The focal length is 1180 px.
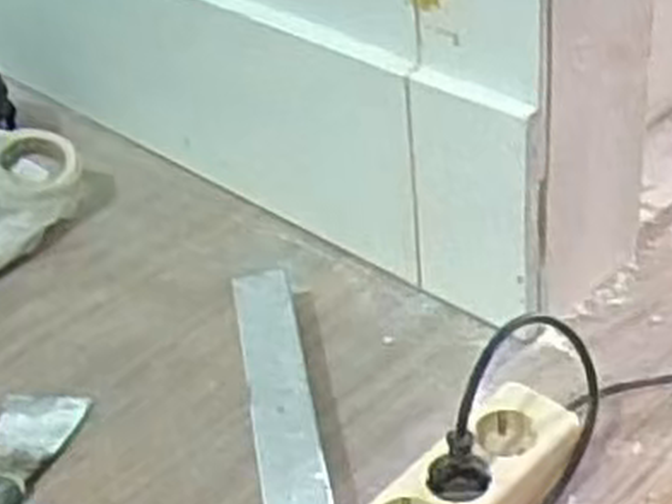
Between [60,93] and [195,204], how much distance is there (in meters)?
0.256

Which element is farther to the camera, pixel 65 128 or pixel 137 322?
pixel 65 128

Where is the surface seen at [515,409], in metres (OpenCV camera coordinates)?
(0.106, 0.093, 0.693)

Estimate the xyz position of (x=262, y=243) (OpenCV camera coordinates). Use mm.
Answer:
(-56, -7, 905)

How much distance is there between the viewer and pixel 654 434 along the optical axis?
0.720 meters

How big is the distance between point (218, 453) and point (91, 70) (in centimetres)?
47.3

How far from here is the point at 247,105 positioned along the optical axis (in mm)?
912

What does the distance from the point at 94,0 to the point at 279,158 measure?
0.238 m

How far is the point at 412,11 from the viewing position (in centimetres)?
72.4

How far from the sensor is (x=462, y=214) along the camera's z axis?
784mm

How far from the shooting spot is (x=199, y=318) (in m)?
0.844

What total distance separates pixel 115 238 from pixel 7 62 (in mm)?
317

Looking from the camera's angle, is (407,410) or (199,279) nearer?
(407,410)

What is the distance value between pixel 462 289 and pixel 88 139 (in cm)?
39.6

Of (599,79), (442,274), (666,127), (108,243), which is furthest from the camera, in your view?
(666,127)

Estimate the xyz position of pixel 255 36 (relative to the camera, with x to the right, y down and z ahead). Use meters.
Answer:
(-0.059, -0.159, 0.873)

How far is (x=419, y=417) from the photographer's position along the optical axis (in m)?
0.740

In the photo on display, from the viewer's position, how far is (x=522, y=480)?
0.651m

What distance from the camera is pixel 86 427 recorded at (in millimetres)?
761

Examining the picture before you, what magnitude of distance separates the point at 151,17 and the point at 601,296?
432 millimetres

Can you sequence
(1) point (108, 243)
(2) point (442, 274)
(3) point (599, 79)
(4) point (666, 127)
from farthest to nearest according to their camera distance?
(4) point (666, 127) → (1) point (108, 243) → (2) point (442, 274) → (3) point (599, 79)

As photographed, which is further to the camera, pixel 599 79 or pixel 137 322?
pixel 137 322

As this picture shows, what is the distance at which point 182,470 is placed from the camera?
2.391ft
